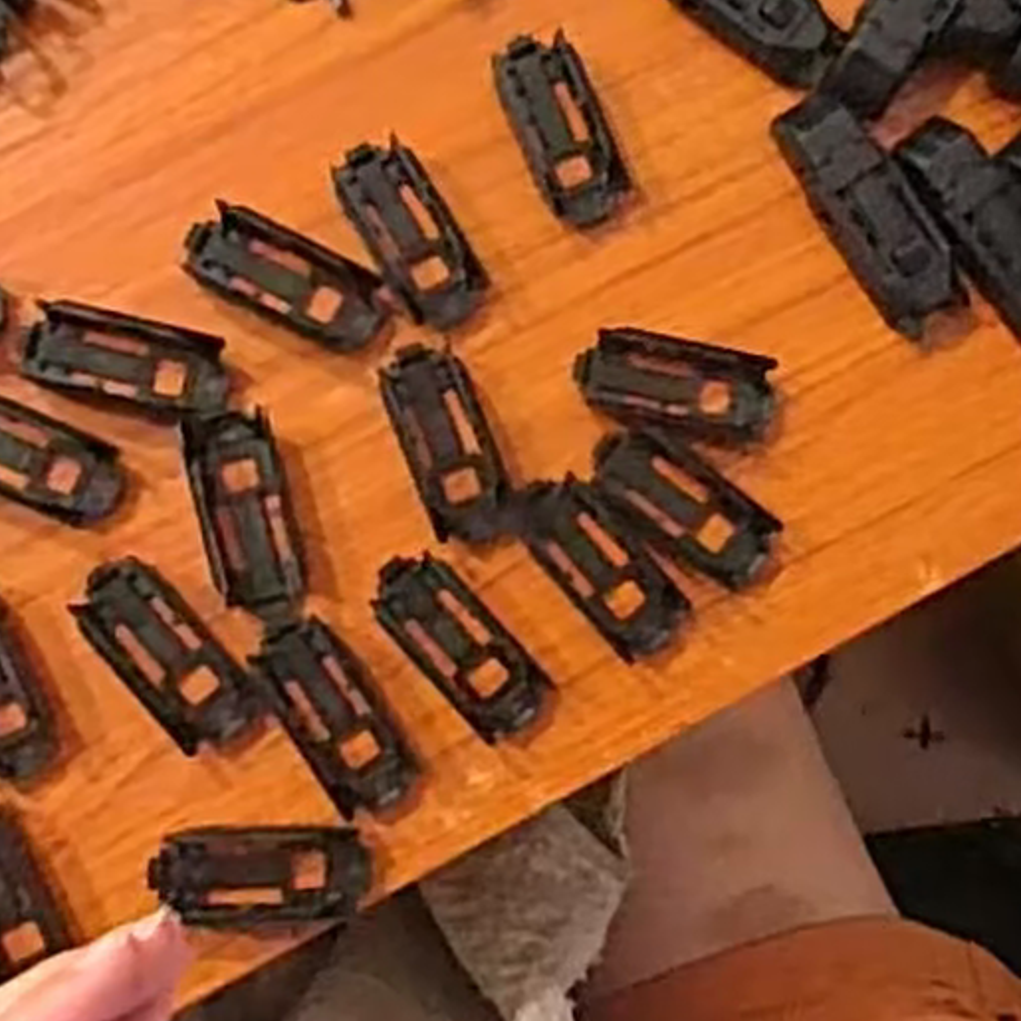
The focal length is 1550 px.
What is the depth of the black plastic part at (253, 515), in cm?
37.6
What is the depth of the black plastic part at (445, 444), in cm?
38.3
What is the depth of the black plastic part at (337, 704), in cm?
37.4
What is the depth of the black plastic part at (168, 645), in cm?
36.9
